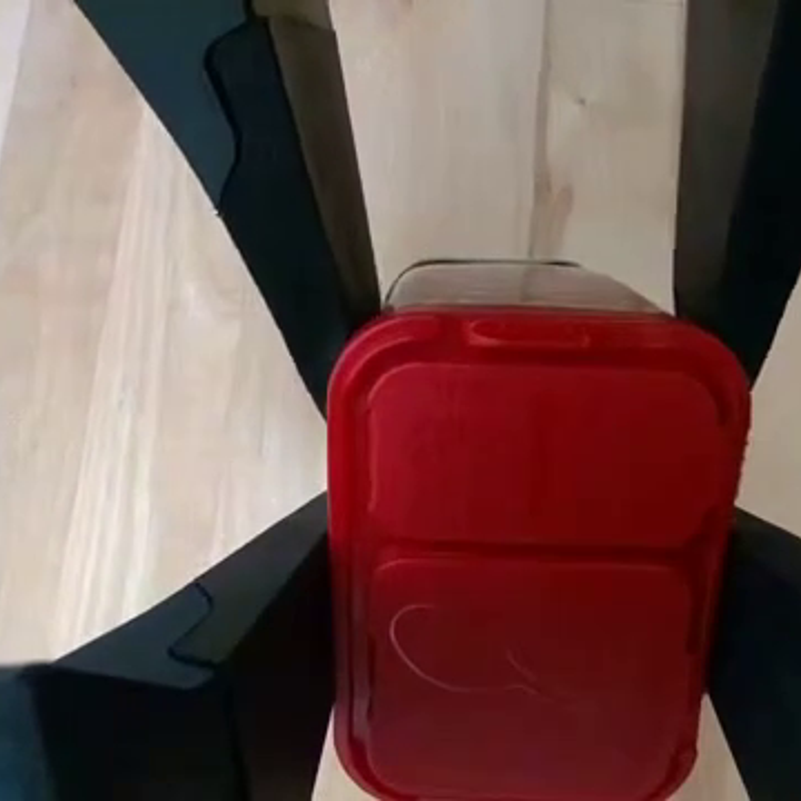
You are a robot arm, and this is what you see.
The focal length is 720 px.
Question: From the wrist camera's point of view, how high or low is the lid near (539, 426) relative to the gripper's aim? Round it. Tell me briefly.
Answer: Go 1 inch up.

